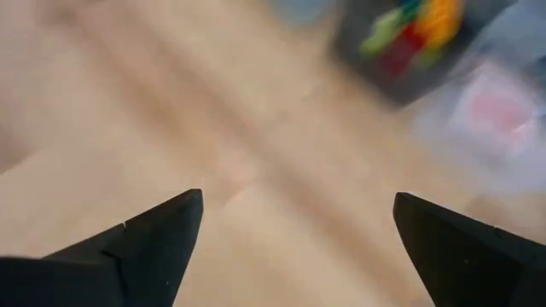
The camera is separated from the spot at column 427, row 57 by 33.0cm.
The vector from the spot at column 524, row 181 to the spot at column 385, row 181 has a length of 19.1cm.
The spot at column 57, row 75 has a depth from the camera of 26.7cm.
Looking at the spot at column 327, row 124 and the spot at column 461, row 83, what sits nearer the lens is the spot at column 327, row 124.
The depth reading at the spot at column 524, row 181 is 34.0cm.
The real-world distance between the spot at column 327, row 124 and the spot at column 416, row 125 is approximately 11.6cm.
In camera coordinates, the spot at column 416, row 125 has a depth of 33.6cm.
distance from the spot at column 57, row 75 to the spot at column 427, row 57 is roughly 40.1cm
